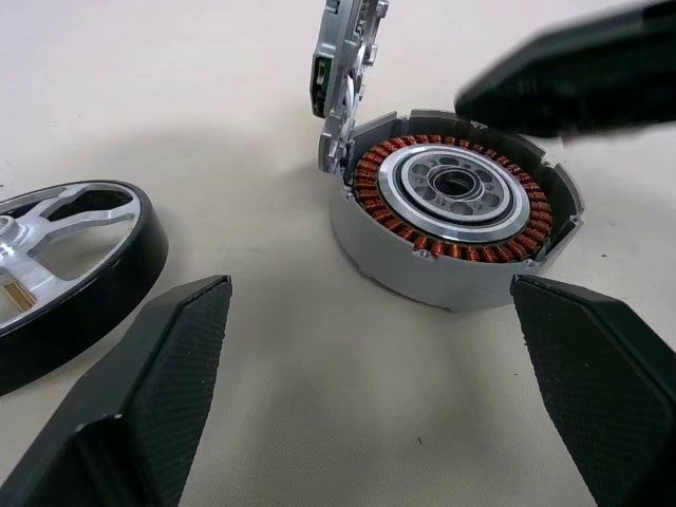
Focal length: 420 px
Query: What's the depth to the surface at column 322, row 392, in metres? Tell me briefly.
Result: Depth: 0.12 m.
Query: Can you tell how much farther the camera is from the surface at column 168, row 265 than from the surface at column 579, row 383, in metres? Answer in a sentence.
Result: My estimate is 0.07 m.
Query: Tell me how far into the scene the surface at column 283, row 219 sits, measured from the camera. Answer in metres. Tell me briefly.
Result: Around 0.17 m.
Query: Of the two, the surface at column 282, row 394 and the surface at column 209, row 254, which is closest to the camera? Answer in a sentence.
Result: The nearer one is the surface at column 282, row 394.
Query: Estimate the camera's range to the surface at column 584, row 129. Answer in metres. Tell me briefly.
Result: Estimated at 0.14 m.
